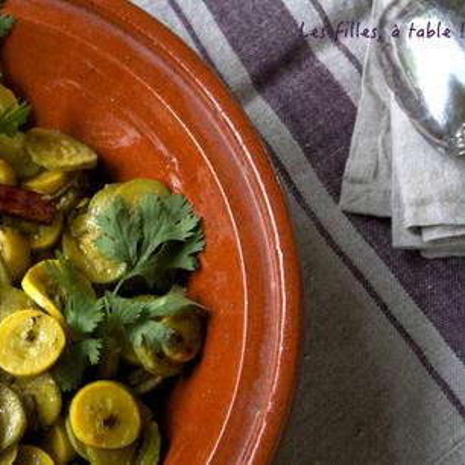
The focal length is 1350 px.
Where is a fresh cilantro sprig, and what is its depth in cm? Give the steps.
Location: (145, 259)
Endpoints: (63, 389), (183, 196)
Size in the image = √((183 − 63)² + (389 − 196)²) = 227 px
Physical size ≈ 9.0 cm
Depth = focal length × physical size ÷ size in the image = 1350 × 9.0 ÷ 227 = 53.5 cm
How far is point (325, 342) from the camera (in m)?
0.61
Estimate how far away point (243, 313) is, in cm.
51.8
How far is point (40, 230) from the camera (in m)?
0.56
